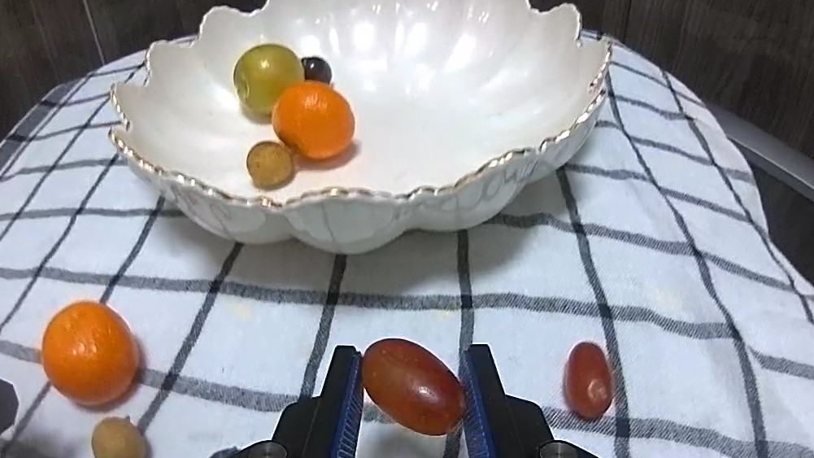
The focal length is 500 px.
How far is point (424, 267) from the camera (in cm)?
23.2
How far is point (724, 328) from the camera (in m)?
0.18
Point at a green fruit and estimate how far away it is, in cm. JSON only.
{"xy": [265, 69], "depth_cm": 30.0}
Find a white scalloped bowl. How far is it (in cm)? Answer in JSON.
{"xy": [473, 95], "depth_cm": 33.2}
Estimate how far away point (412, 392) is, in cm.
11.1
